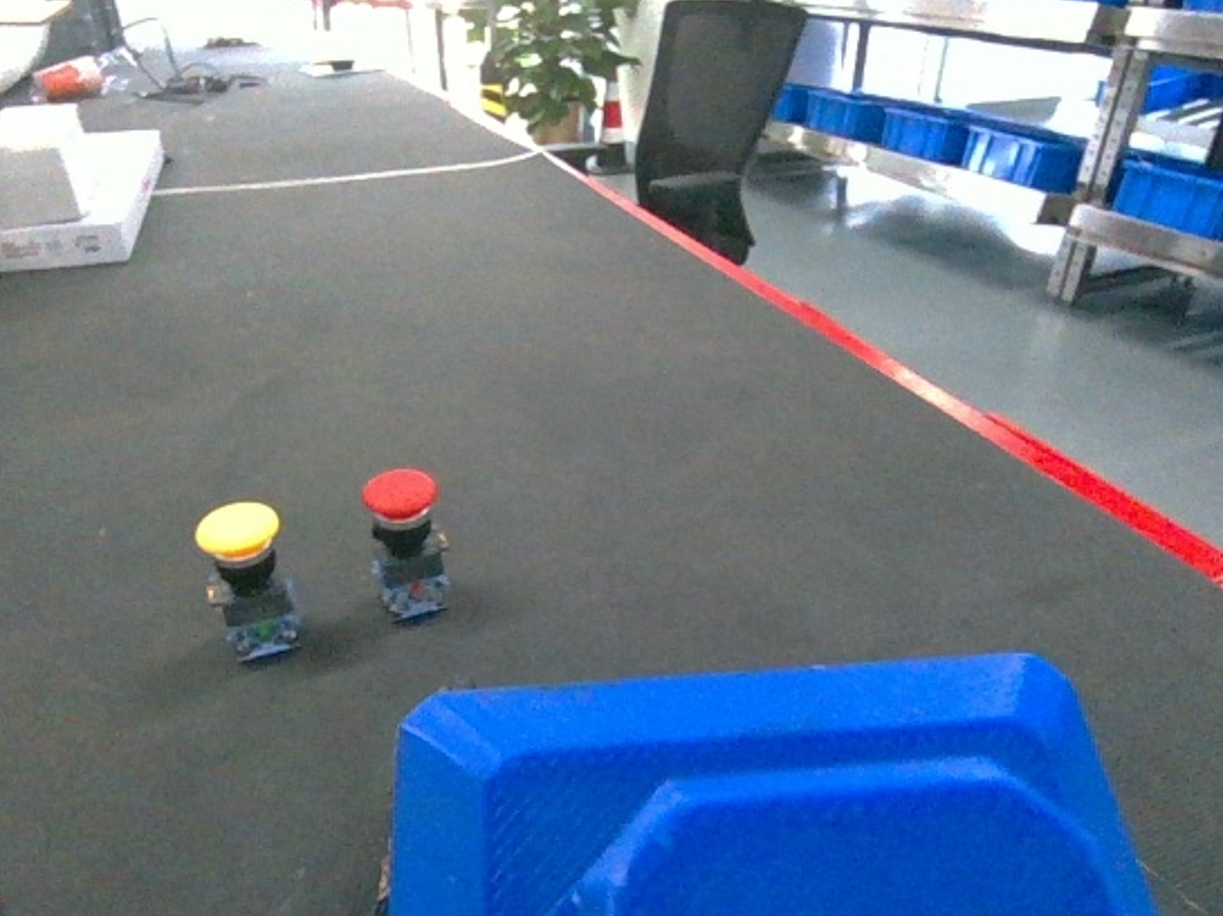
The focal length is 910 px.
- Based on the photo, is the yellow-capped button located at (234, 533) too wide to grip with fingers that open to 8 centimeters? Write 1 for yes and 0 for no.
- 0
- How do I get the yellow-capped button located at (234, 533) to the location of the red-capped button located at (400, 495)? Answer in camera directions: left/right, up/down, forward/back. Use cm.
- 7.4 centimeters to the right, 1.9 centimeters up, 2.9 centimeters forward
